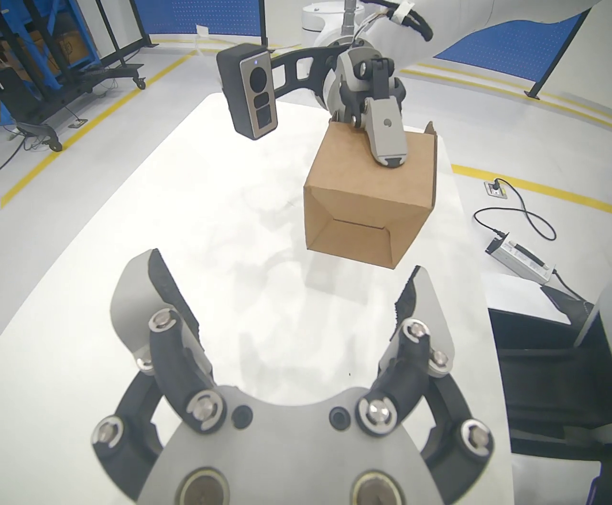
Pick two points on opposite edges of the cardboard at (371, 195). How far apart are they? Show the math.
Real span ≈ 8.2 cm
Edge pixels: (303, 195), (435, 195)
Apparent span = 435 − 303 = 132 px
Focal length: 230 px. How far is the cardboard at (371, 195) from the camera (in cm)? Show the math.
Depth = focal length × real span ÷ apparent span = 230 × 8.2 ÷ 132 = 14.3 cm
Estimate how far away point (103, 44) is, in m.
2.13
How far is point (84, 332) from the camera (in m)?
0.25
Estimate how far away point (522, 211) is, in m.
1.23
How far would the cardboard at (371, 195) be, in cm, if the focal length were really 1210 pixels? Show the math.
Depth = focal length × real span ÷ apparent span = 1210 × 8.2 ÷ 132 = 75.2 cm
